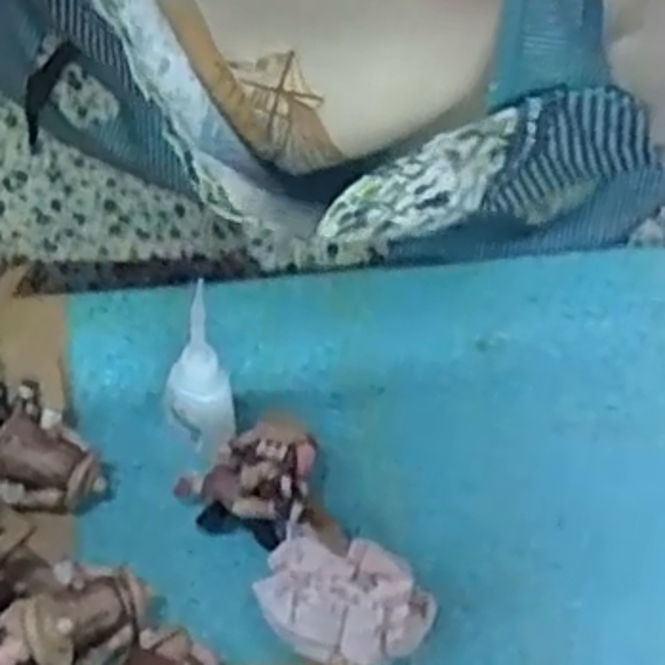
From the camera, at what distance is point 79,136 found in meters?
0.54

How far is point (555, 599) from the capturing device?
0.46 metres

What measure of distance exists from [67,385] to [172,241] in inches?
6.07

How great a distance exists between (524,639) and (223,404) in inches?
6.05

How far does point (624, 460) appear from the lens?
1.640 feet

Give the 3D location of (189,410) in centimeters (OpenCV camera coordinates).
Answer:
(-6.0, 3.3, 45.0)

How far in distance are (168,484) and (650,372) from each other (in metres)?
0.23

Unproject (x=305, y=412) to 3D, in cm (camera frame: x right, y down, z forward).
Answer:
(-1.2, 3.7, 49.4)

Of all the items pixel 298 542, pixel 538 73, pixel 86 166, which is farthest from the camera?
pixel 86 166

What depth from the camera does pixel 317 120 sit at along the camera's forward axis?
29.3 cm

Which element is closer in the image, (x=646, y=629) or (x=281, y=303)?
(x=646, y=629)

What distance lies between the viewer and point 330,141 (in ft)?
0.98

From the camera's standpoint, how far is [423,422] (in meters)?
0.50

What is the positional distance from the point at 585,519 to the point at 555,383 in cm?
6.8

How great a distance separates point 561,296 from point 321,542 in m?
0.20

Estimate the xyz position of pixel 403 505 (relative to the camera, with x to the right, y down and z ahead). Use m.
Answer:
(0.030, 0.075, 0.469)

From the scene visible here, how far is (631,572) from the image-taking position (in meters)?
0.47

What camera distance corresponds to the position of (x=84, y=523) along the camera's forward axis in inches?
17.59

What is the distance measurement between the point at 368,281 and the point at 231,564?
171 millimetres

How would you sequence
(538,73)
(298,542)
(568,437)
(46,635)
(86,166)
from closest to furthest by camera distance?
1. (538,73)
2. (46,635)
3. (298,542)
4. (568,437)
5. (86,166)

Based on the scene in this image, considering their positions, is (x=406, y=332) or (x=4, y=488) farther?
(x=406, y=332)

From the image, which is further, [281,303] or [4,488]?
[281,303]

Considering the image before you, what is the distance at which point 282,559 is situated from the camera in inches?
16.57
